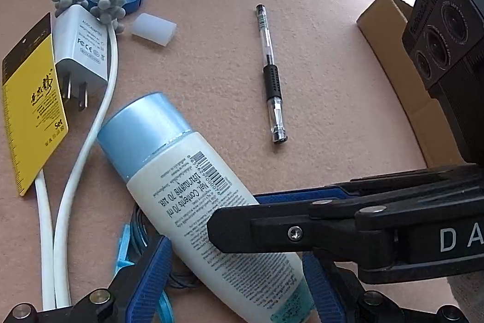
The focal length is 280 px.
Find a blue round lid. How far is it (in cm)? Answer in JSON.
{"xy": [148, 124], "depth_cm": 12.5}
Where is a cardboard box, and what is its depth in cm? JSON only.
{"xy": [383, 21], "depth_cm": 28.1}
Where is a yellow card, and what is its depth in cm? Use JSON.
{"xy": [35, 121], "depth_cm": 11.3}
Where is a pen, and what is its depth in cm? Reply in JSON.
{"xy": [270, 73], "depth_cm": 20.1}
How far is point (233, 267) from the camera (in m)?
0.124
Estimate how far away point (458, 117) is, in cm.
10.1
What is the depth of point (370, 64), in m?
0.291
